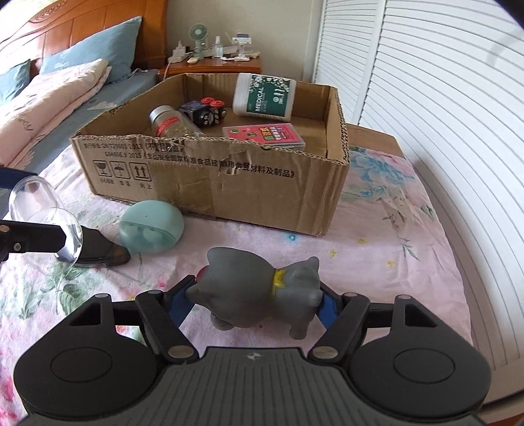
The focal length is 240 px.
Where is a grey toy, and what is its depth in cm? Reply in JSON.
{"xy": [242, 290], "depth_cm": 11.4}
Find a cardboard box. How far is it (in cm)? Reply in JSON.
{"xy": [215, 176], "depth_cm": 17.8}
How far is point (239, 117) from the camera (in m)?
0.34
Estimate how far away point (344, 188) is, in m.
0.26
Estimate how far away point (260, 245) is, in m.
0.20
